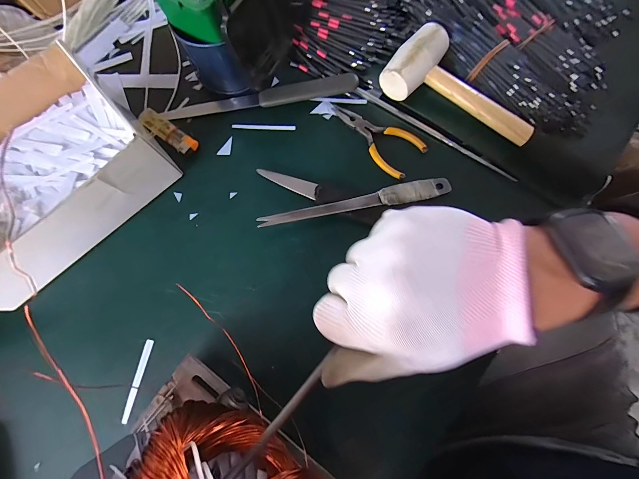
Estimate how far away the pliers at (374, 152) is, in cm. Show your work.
Edges: (332, 106), (427, 150)
Physical size across the line of sight ≈ 12.3 cm
Apparent size = √((427 − 332)² + (150 − 106)²) = 105 px
Focal length ≈ 290 px
Distance = focal length × physical size ÷ apparent size = 290 × 12.3 ÷ 105 = 34.0 cm
